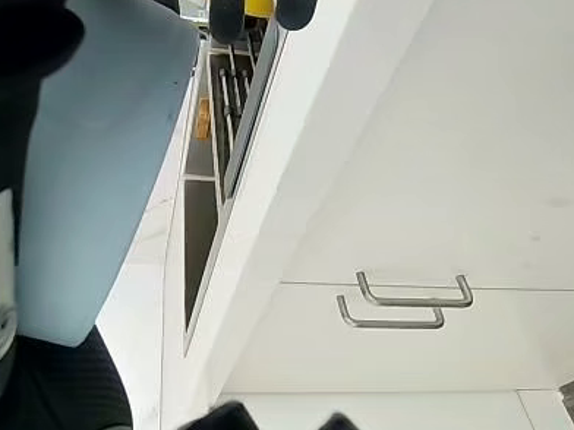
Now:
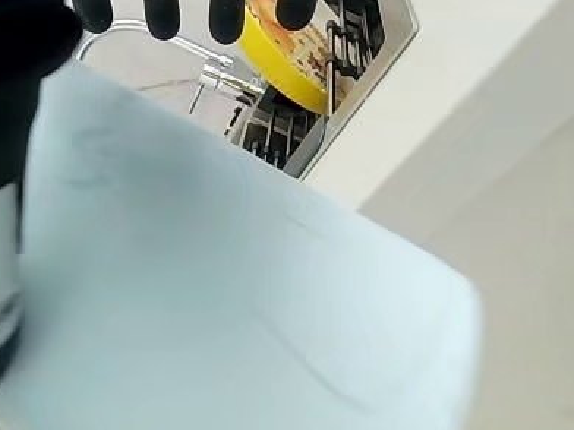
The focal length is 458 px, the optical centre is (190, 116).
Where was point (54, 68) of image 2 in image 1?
on the gripper
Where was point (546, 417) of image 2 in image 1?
[539, 209]
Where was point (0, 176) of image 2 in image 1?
on the gripper
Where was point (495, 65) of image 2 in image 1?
out of view
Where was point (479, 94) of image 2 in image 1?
out of view
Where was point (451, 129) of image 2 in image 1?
out of view
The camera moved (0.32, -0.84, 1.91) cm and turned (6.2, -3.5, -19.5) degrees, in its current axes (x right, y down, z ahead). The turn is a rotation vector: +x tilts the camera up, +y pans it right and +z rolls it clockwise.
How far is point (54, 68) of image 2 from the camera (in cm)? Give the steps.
Match in image 1: it moves with the camera, so can't triangulate
Depth ≈ 6.1 cm
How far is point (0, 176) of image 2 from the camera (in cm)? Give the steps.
Match in image 1: it moves with the camera, so can't triangulate
Depth ≈ 6.5 cm
